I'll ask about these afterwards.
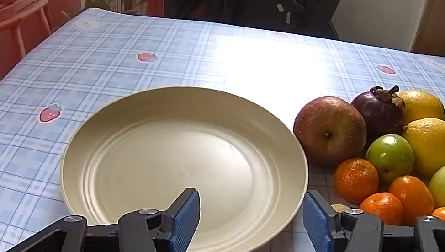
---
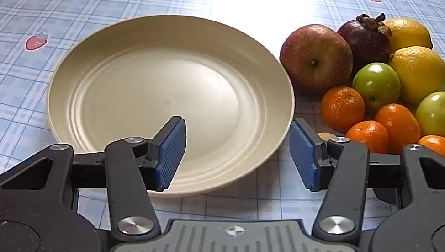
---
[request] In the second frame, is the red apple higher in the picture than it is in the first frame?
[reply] yes
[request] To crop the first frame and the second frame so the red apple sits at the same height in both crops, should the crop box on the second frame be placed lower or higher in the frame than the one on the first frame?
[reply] higher
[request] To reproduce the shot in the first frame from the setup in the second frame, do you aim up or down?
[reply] up
